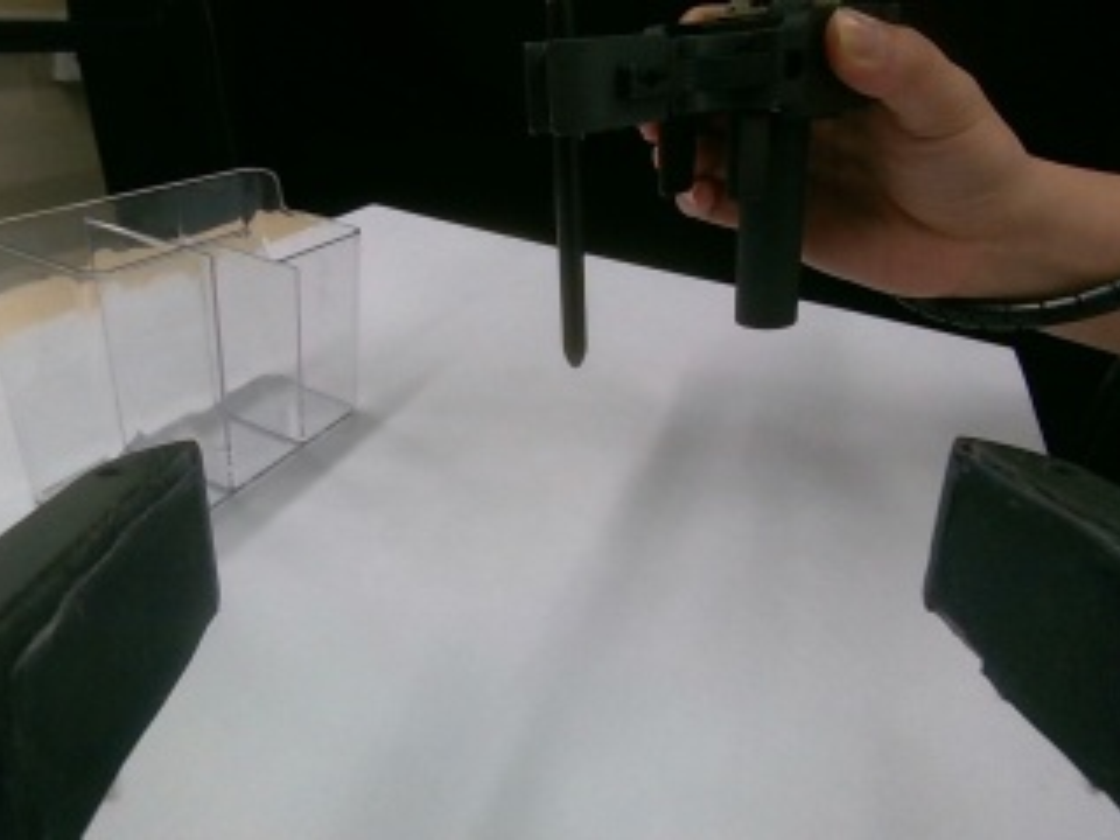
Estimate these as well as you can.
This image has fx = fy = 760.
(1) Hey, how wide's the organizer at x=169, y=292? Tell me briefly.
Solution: Around 129 mm across.
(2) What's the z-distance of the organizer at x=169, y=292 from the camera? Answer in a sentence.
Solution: It's 230 mm away.
